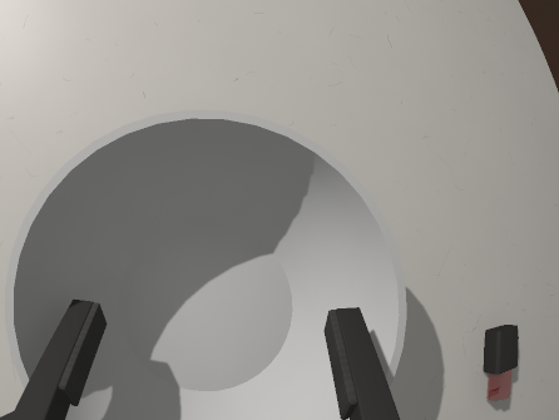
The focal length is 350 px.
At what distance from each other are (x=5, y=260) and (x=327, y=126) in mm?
146

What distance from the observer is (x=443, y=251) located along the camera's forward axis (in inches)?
5.96

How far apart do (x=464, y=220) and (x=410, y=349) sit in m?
0.07

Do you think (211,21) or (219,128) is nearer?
(219,128)

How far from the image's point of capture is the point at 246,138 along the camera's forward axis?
0.11 m

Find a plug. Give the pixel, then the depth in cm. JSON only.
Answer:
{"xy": [500, 360], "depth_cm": 13.6}

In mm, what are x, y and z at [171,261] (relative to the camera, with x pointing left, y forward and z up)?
(38, 120, -19)

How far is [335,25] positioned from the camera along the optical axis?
6.48 inches

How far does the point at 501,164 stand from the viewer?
0.17m

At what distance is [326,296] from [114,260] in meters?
0.07

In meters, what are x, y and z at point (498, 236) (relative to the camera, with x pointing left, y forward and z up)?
(-0.115, 0.162, -0.016)

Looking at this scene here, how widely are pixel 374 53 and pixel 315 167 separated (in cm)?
9.6

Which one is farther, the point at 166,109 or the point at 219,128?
the point at 166,109

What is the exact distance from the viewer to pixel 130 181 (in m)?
0.11

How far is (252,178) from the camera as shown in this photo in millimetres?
119

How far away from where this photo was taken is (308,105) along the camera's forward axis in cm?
15.0

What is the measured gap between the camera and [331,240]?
0.394 feet

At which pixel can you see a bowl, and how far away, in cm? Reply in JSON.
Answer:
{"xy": [206, 296], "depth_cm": 12.0}
